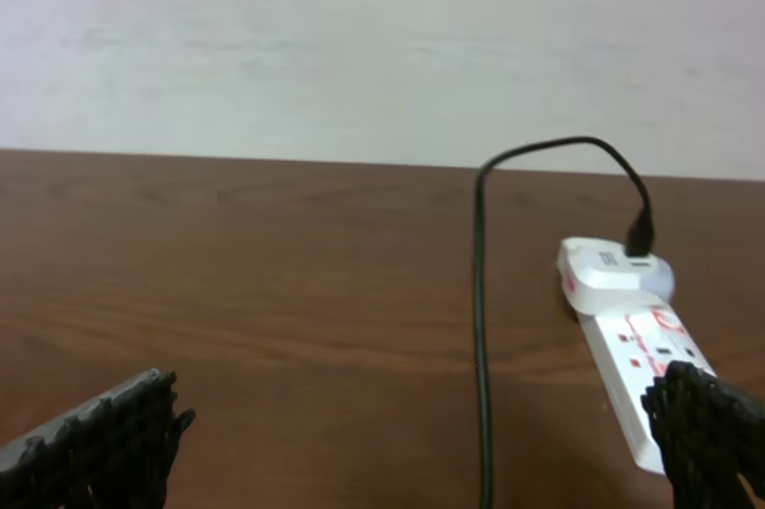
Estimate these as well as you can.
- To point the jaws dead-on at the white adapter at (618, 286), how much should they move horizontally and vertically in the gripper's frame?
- 14.3 cm to the right and 9.3 cm down
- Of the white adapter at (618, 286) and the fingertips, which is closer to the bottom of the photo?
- the fingertips
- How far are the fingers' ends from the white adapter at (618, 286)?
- 27.1 cm
